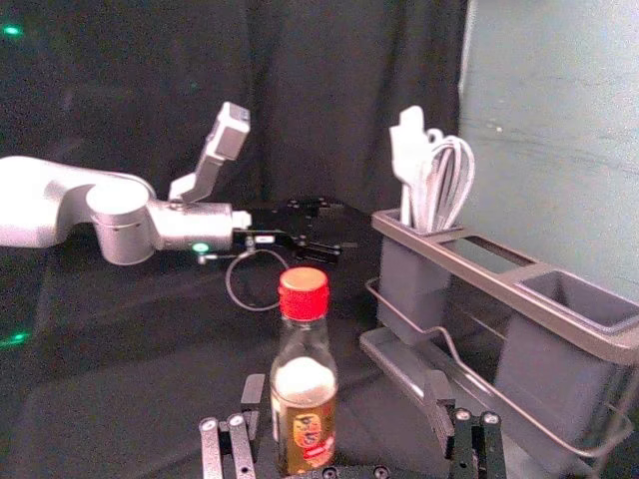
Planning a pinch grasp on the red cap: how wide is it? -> 0.029 m
